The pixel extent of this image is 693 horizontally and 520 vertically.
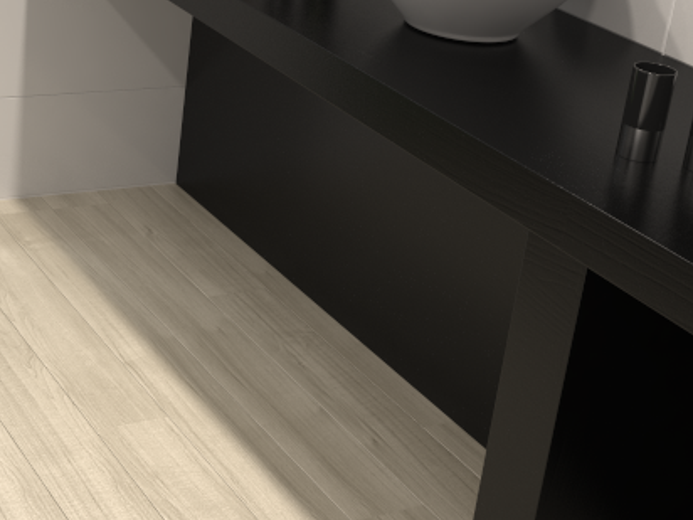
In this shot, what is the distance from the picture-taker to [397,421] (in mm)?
3112

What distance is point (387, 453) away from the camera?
299 centimetres

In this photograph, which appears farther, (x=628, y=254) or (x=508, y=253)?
(x=508, y=253)

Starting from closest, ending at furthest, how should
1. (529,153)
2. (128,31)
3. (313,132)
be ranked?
(529,153)
(313,132)
(128,31)

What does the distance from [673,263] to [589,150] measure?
0.36 meters

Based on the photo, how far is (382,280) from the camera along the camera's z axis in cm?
331

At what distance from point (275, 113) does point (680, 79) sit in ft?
4.11

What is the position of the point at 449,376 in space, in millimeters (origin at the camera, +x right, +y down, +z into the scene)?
(213, 239, 3134)

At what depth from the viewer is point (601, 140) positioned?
2254 mm

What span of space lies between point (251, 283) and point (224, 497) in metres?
0.92

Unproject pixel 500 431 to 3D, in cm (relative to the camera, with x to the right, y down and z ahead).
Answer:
(22, 25, 223)

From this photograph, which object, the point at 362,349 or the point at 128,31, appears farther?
the point at 128,31

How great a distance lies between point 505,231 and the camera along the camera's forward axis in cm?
292

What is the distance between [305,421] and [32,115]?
4.10 ft

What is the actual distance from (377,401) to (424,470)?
0.86 ft

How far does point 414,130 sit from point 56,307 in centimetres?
133

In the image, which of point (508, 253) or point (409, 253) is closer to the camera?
point (508, 253)

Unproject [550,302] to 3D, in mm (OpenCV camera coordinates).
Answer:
(283, 57, 2099)

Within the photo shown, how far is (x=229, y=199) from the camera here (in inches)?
152

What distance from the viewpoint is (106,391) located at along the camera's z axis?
3054mm

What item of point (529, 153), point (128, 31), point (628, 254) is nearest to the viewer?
point (628, 254)

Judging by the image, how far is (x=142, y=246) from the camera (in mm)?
3717

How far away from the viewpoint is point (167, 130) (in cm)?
404
